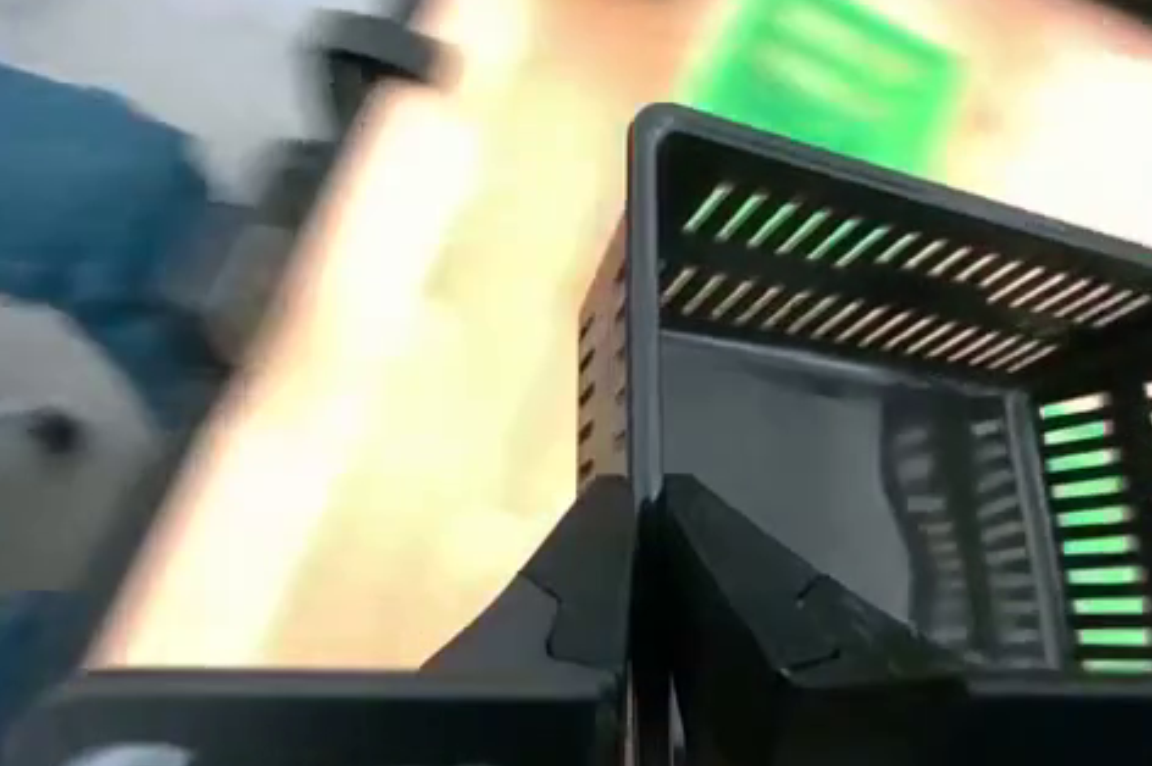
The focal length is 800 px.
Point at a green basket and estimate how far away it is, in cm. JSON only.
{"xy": [818, 74], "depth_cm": 41.7}
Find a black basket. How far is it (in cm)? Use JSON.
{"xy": [950, 379], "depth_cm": 20.0}
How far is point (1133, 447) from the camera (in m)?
0.18
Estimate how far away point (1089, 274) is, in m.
0.17
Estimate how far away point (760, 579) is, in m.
0.07
